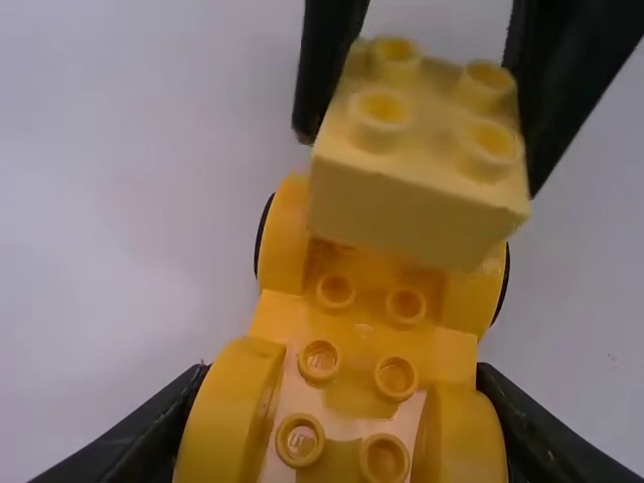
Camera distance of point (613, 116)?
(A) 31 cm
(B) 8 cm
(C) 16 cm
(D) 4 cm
C
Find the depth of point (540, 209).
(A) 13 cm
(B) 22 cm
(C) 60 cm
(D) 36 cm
A
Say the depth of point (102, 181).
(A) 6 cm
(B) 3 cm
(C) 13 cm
C
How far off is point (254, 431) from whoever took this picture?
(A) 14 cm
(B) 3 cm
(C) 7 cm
C
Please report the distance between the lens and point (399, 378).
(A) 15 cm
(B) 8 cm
B
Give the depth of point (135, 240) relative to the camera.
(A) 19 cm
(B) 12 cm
B
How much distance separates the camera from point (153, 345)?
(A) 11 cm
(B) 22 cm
A
